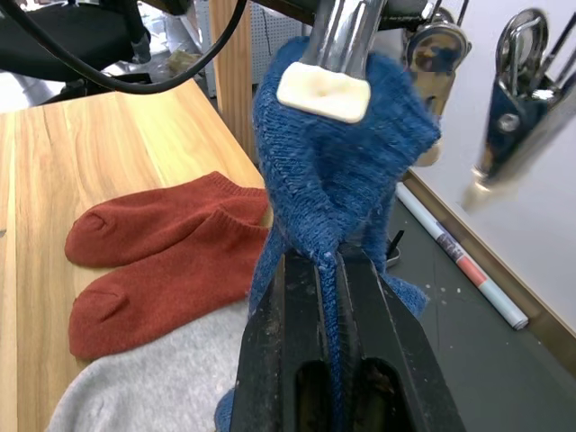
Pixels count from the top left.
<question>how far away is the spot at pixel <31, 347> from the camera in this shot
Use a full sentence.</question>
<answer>The spot at pixel <31, 347> has a depth from the camera of 27 cm.</answer>
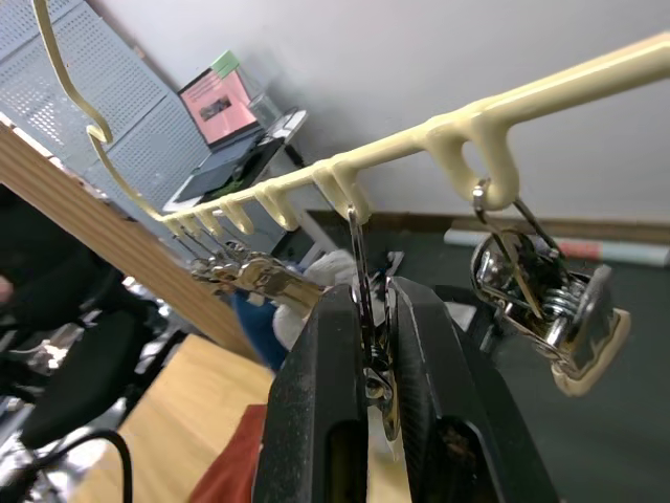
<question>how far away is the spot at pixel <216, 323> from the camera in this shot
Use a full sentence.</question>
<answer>The spot at pixel <216, 323> has a depth from the camera of 54 cm.</answer>
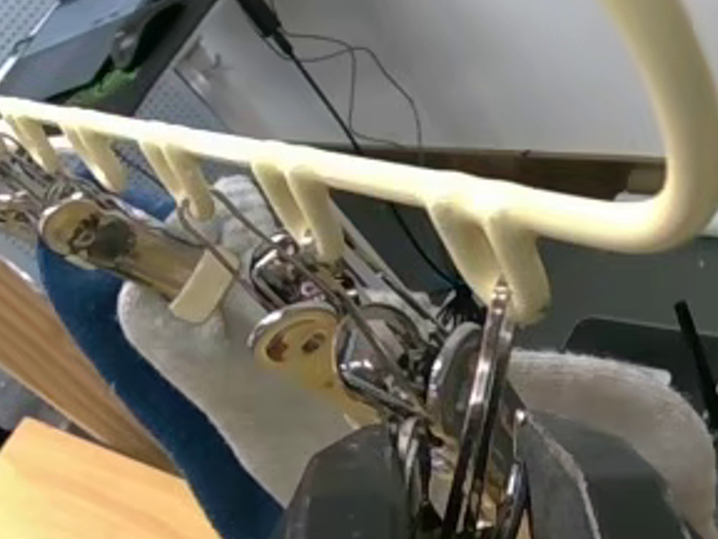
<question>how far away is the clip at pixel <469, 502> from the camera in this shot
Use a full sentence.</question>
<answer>The clip at pixel <469, 502> has a depth from the camera of 10 cm.</answer>
